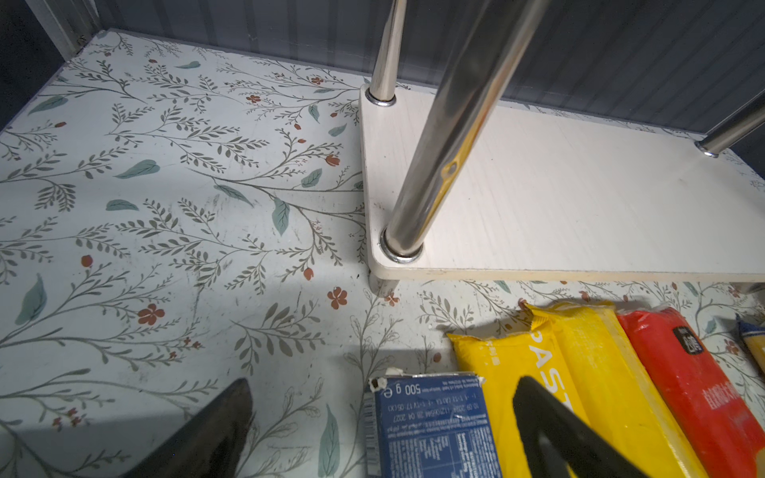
> Measured only along the gripper's pointing direction, how far away from the fingertips is the narrow dark-blue box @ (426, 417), in centimeters? Digits only.
3.4
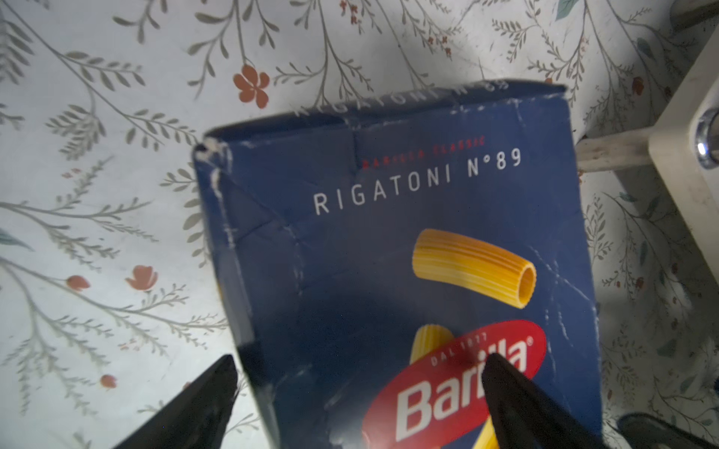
> Measured only along the gripper's pointing direction, how far away from the fingertips is the Barilla box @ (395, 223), in centimeters? Digits only.
1.4
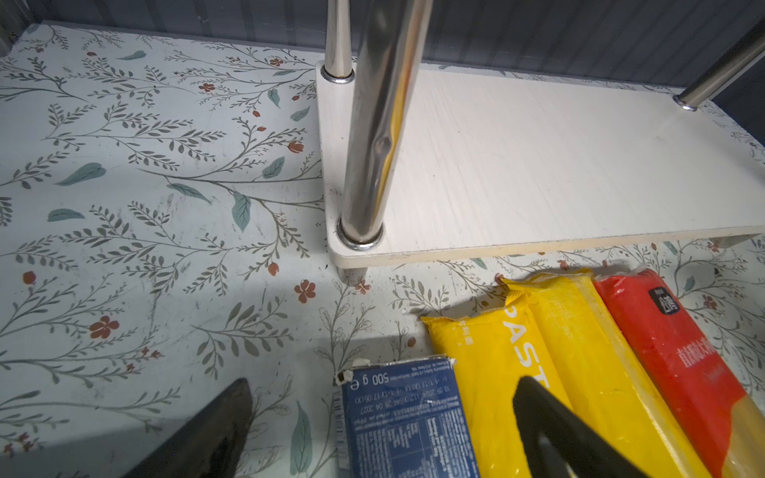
> Measured only along the gripper's pointing direction, how far away from the fingertips is the yellow spaghetti bag @ (614, 397), in centimeters? Digits only.
5.5
